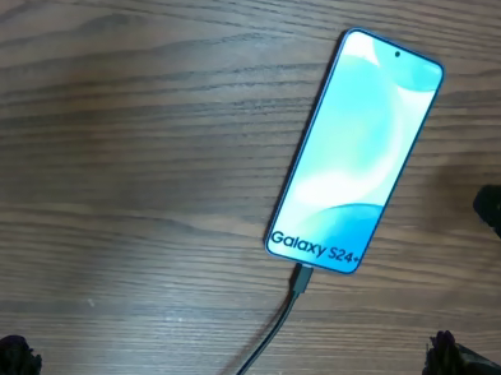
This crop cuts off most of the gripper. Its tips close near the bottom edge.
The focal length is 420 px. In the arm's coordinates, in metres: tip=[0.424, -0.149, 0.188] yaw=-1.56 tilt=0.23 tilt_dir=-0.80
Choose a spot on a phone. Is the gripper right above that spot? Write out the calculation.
Phone: pixel (383, 83)
Where the gripper would land: (187, 178)
Offset right in the picture: about 0.130 m
Offset up in the picture: about 0.063 m
Picture right, in the arm's axes = (cos(yaw), sin(yaw)) = (cos(-1.56), sin(-1.56)) = (0.011, -1.000)
Picture up, in the arm's axes = (-sin(yaw), cos(yaw)) = (1.000, 0.011)
Move = offset right * picture right + offset up * picture up = 0.130 * (0.011, -1.000) + 0.063 * (1.000, 0.011) = (0.064, -0.129) m
Target = tip + move = (0.424, -0.149) + (0.064, -0.129) = (0.488, -0.278) m
Distance to move = sqrt(0.064^2 + (-0.129)^2) = 0.144 m
Lined up (within 0.02 m)? 0.144 >= 0.02, so no
